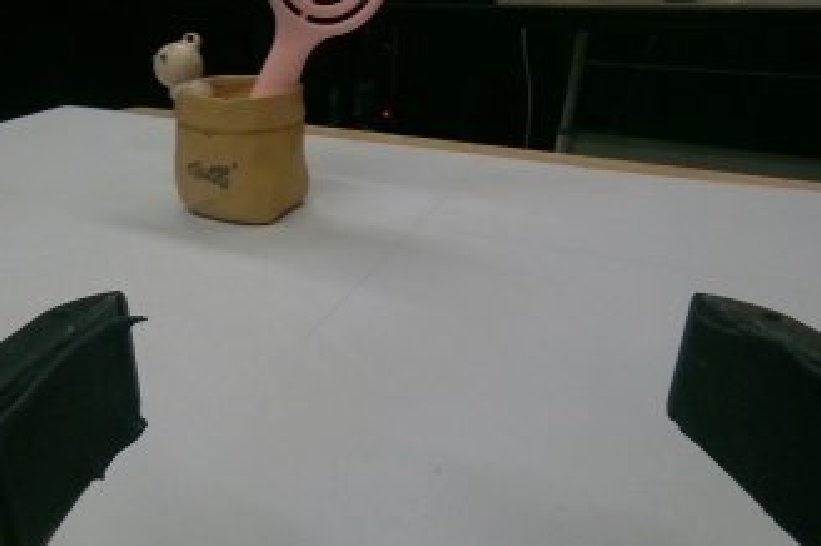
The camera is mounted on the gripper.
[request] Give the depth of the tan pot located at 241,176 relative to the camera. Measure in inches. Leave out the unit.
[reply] 12.4
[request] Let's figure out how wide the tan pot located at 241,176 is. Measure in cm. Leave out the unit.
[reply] 7.7
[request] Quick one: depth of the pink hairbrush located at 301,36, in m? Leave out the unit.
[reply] 0.307
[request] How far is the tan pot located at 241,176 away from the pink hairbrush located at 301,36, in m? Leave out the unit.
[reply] 0.086
